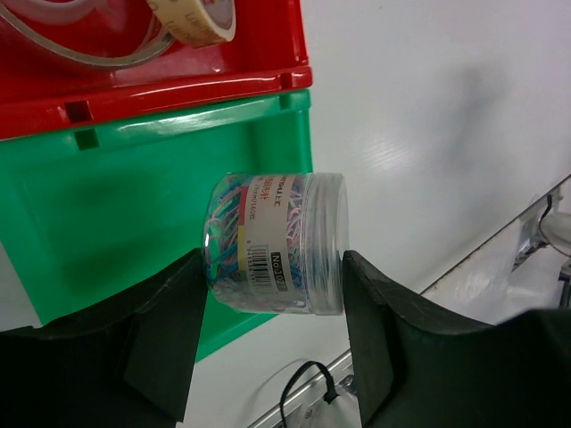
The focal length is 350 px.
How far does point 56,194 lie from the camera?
191 mm

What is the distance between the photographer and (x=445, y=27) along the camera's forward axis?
0.37m

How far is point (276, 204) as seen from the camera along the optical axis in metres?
0.13

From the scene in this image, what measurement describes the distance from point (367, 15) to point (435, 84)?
0.13m

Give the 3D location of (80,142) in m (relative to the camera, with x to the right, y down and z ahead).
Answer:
(-0.081, -0.029, 0.136)

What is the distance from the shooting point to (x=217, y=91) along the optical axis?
0.17 m

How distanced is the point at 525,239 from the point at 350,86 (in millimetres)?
580

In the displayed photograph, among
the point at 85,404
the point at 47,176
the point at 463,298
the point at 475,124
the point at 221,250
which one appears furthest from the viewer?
the point at 463,298

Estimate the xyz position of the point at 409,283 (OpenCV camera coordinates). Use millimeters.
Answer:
(163, 89, 462)

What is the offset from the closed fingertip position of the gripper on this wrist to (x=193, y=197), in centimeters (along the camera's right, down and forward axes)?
(-5.9, -2.9, 9.3)

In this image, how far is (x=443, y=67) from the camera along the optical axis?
15.07 inches

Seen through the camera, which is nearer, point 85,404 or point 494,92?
point 85,404

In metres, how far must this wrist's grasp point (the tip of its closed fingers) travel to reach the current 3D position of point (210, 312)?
0.07

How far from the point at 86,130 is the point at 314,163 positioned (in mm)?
199

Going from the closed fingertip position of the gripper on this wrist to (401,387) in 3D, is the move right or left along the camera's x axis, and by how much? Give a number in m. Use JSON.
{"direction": "right", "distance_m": 0.028}

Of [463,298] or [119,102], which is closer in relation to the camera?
[119,102]

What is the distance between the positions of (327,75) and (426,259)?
29.7cm

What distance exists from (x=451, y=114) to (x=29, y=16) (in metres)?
0.41

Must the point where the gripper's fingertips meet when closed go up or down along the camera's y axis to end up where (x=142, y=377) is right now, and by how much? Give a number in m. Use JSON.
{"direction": "down", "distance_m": 0.021}

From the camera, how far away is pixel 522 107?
529mm

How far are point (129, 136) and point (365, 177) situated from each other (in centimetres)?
25.1

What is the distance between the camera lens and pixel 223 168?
251 millimetres

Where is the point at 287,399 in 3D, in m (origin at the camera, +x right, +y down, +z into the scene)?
(0.001, 0.189, 0.358)

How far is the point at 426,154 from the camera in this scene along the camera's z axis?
0.41 meters

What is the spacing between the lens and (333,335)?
0.38 m

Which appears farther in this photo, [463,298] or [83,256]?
[463,298]

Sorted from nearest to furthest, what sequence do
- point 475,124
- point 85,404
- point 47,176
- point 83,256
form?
point 85,404, point 47,176, point 83,256, point 475,124
